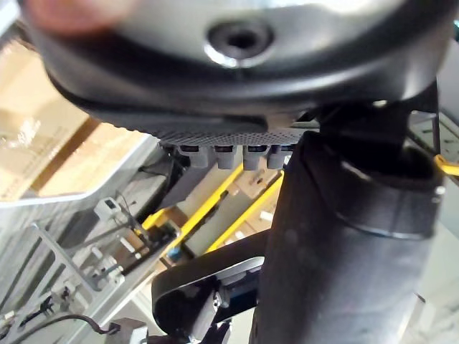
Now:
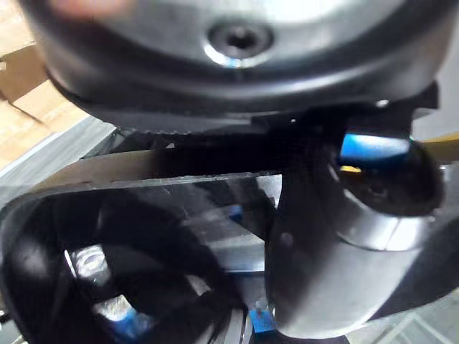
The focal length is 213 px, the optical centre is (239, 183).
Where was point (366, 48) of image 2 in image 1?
on the gripper
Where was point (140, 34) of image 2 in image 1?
on the gripper
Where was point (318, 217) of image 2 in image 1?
on the gripper
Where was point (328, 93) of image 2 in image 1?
on the gripper
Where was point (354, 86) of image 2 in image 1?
on the gripper
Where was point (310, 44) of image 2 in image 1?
on the gripper
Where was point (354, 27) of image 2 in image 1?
on the gripper
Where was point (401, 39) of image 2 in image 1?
on the gripper
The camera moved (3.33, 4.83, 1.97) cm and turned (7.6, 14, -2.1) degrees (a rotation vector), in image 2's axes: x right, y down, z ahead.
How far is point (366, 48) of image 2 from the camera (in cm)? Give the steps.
In image 1: it moves with the camera, so can't triangulate
Depth by eye ~ 4.0 cm
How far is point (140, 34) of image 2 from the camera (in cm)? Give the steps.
In image 1: it moves with the camera, so can't triangulate
Depth by eye ~ 4.1 cm
